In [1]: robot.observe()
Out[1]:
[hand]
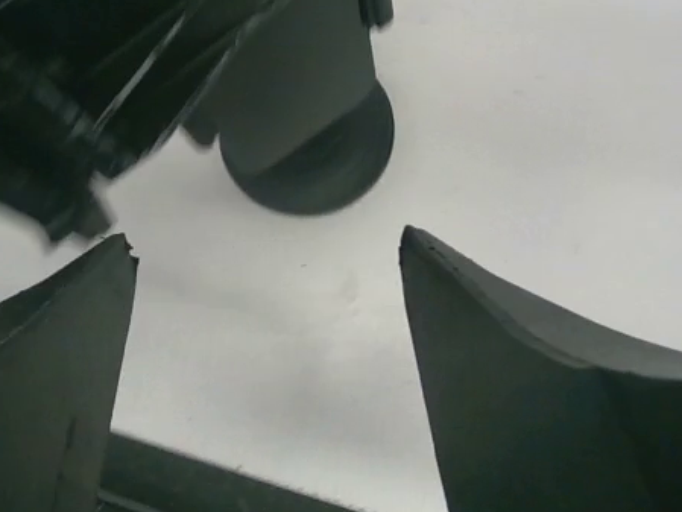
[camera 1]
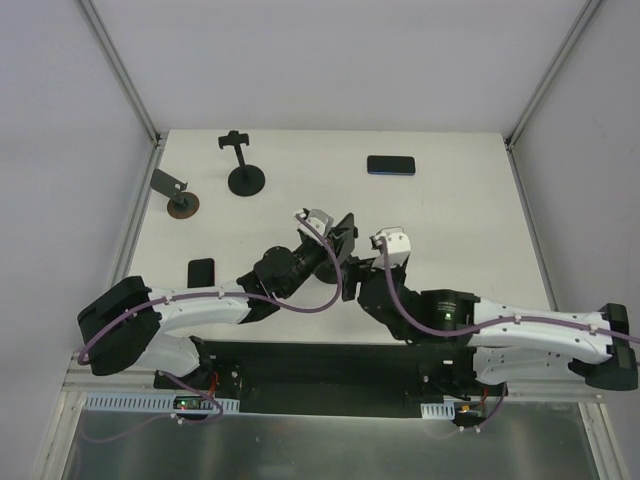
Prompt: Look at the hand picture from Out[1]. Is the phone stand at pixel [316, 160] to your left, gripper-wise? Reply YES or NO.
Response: NO

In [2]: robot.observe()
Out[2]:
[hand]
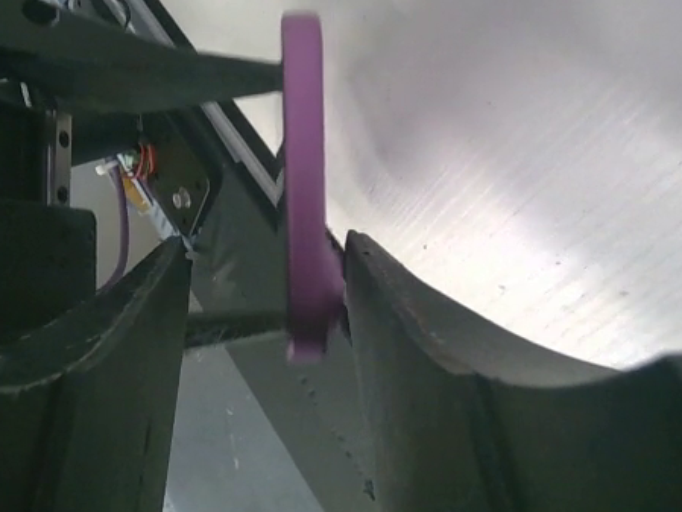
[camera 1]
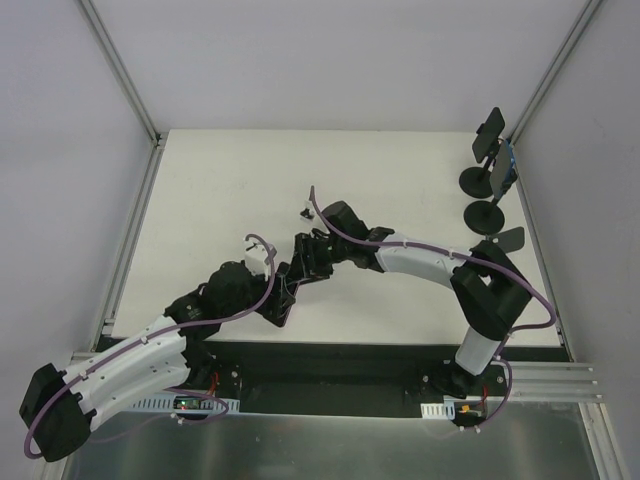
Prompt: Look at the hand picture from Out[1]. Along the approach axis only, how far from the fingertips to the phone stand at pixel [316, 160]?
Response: 15.7 centimeters

